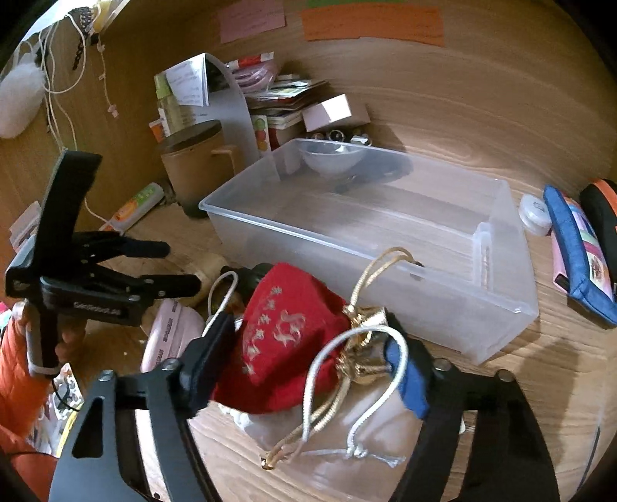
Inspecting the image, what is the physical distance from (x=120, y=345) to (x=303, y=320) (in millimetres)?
212

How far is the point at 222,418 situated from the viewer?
0.434ft

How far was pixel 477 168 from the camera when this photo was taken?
26.4 centimetres

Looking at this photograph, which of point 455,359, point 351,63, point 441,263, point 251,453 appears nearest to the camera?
point 251,453

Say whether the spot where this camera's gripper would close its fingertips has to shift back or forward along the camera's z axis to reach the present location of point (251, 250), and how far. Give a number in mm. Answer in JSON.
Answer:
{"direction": "forward", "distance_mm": 67}

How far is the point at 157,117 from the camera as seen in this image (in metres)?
0.328

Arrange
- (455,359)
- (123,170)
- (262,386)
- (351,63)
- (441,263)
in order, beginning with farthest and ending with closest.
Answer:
(123,170), (351,63), (441,263), (455,359), (262,386)

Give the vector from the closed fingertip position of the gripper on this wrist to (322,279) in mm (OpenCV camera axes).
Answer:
(12, -21, 42)

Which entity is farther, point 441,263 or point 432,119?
point 432,119

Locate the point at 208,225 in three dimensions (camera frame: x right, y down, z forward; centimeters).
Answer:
(-12.6, -4.2, 29.0)

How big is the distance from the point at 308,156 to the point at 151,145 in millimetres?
308

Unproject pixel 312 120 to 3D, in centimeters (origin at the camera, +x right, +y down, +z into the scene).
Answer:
(1.0, -18.6, 28.7)

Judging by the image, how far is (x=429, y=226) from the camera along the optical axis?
24.3cm

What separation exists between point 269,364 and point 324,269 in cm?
8.4

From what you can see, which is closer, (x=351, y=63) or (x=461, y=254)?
(x=461, y=254)

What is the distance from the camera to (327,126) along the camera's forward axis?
28.5cm

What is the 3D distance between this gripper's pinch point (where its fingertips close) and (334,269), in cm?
4.2

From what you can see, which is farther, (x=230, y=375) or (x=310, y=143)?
(x=310, y=143)

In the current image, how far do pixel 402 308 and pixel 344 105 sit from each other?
0.248m

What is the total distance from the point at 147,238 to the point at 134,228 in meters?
0.061

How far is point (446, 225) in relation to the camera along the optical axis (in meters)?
0.240

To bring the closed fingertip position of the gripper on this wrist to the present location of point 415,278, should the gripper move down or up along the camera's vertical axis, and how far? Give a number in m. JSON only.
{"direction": "up", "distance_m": 0.025}

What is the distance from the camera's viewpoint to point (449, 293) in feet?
0.360

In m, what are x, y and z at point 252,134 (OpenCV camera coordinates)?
(-0.071, -0.165, 0.285)

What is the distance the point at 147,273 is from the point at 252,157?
21.0 centimetres

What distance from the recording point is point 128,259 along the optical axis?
10.42 inches

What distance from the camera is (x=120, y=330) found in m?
0.187
